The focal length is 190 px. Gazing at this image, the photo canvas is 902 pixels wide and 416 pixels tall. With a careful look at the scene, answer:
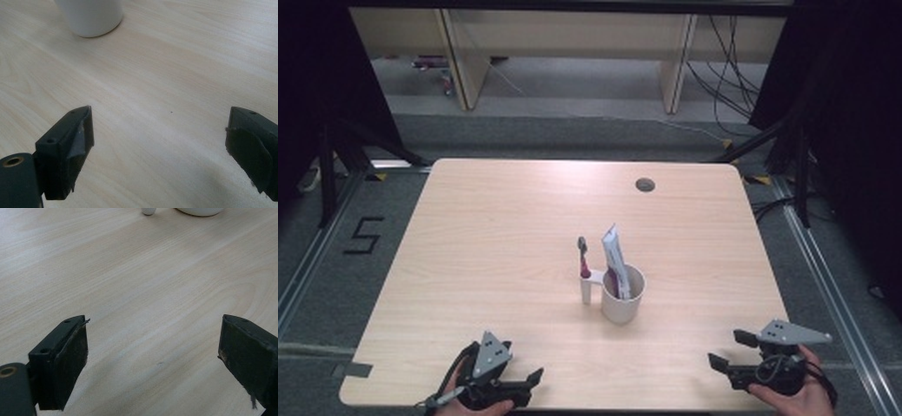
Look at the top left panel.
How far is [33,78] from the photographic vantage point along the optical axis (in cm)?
20.9

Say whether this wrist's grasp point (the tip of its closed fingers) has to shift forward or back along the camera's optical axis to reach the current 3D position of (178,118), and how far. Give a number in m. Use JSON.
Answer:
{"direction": "forward", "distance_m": 0.041}

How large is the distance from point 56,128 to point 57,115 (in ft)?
0.359

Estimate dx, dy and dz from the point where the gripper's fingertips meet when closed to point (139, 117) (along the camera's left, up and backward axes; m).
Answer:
(0.010, -0.005, -0.047)

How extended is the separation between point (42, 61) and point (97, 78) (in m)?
0.080

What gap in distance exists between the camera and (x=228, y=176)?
0.407 feet

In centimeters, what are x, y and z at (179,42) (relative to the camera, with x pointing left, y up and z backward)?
(-4.4, 6.7, -20.3)

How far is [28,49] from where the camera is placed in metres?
0.241

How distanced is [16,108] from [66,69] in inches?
2.47

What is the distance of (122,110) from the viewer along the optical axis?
166 mm

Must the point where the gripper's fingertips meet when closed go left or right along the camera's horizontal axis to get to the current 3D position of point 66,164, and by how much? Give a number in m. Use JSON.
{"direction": "left", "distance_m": 0.037}

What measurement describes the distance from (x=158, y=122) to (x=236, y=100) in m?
0.067

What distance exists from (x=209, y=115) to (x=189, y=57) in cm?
6.8

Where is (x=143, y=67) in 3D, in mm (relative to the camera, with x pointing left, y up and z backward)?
(-4, 36, -191)

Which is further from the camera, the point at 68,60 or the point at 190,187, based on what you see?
the point at 68,60

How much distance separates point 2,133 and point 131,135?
12.1cm

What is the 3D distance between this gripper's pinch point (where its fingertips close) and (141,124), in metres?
0.045

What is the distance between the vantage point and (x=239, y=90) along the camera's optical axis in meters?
0.158

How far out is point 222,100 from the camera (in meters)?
0.156

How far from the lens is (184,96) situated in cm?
16.4

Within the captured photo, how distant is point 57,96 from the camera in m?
0.188

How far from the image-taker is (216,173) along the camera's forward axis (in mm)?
126

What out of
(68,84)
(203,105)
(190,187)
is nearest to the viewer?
(190,187)

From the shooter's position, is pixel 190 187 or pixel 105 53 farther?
pixel 105 53

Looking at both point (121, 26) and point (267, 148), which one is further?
point (121, 26)

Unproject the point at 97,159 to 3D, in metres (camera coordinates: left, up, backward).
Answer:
(0.031, -0.043, -0.145)

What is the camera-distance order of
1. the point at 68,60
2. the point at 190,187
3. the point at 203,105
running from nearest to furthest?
the point at 190,187 < the point at 203,105 < the point at 68,60
